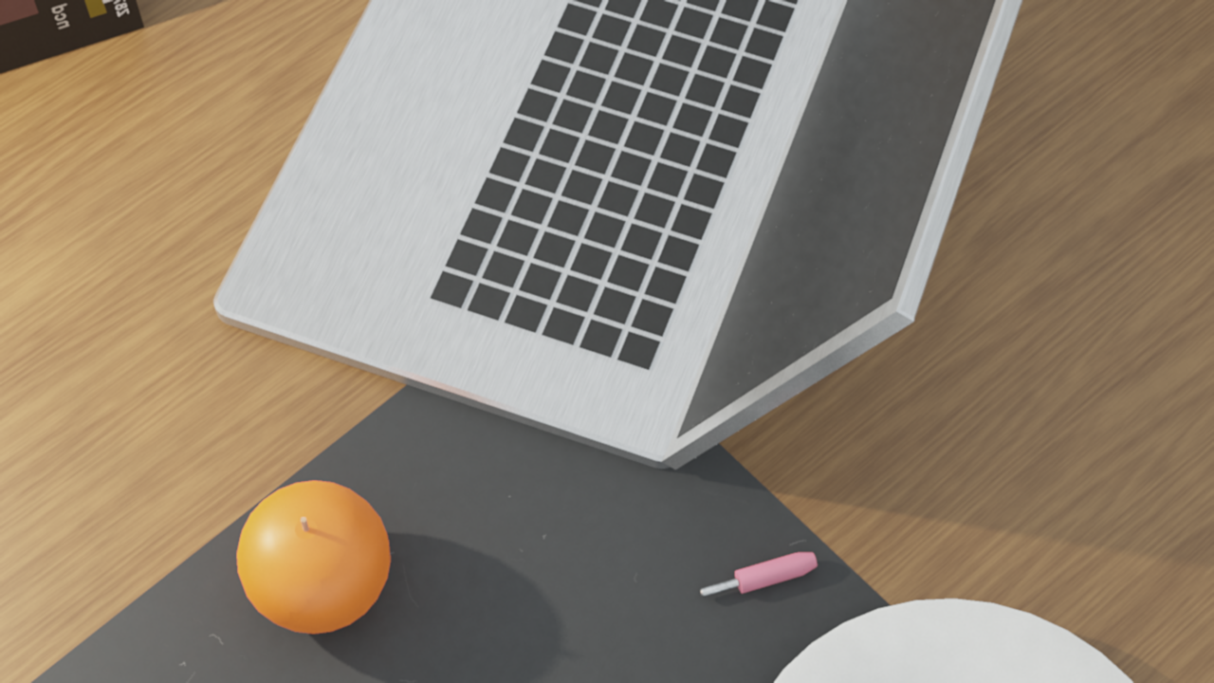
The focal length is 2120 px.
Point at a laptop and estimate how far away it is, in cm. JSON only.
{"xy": [621, 203], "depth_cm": 103.8}
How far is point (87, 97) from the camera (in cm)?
108.0
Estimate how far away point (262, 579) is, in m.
0.902
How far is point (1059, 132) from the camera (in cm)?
107.6
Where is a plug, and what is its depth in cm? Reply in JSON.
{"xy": [765, 574], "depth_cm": 94.9}
